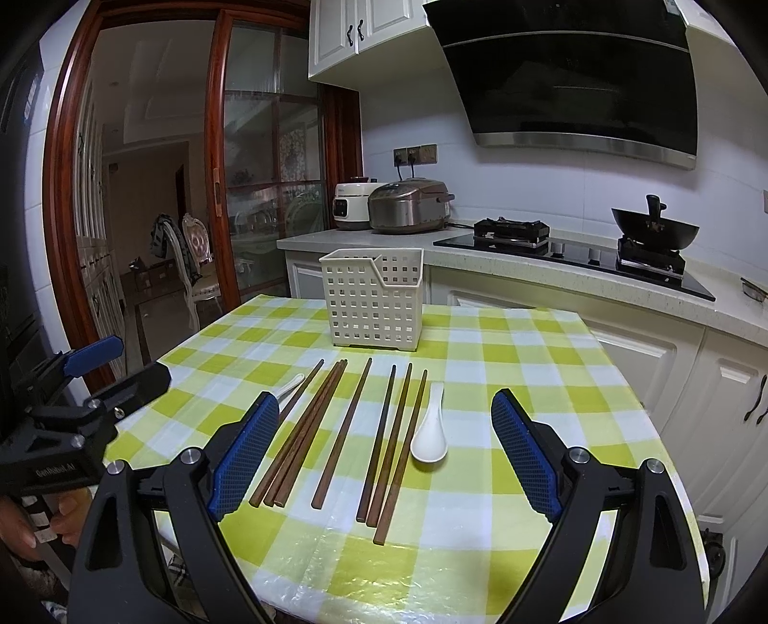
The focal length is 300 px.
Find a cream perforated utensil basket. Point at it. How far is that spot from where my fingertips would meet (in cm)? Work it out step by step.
Where the fingertips would meet: at (388, 399), depth: about 12.9 cm
Cream perforated utensil basket: at (372, 289), depth: about 43.3 cm
Ahead = object depth - fingertip depth = 43.3 - 12.9 = 30.4 cm
Right of the fingertips: about -2.2 cm
Down from the fingertips: about -7.8 cm
Distance = sqrt(ahead^2 + right^2 + down^2) = sqrt(30.4^2 + (-2.2)^2 + (-7.8)^2) = 31.5 cm
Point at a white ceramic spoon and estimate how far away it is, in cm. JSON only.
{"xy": [427, 445], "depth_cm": 25.3}
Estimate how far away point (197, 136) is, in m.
3.456
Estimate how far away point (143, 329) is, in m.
2.514
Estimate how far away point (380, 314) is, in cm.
44.7
